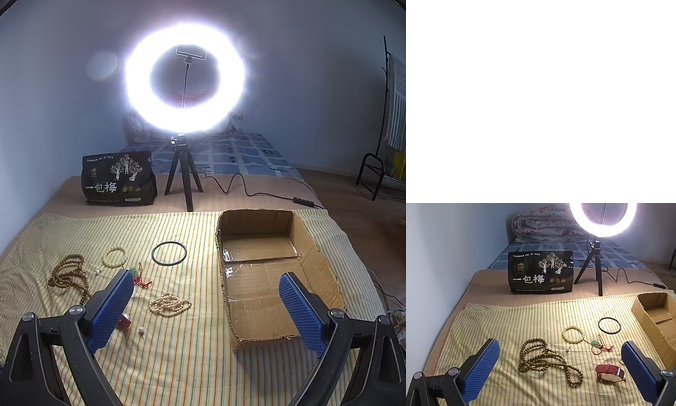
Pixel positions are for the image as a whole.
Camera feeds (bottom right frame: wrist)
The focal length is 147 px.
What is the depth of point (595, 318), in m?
0.432
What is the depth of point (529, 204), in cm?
133.6
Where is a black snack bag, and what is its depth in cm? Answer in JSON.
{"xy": [541, 272], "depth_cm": 50.9}
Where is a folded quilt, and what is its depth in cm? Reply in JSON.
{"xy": [544, 224], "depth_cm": 111.8}
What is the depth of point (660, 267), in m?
1.713
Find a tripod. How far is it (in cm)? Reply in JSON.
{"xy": [597, 252], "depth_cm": 49.7}
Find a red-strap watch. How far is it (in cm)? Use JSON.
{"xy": [610, 373], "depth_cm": 24.0}
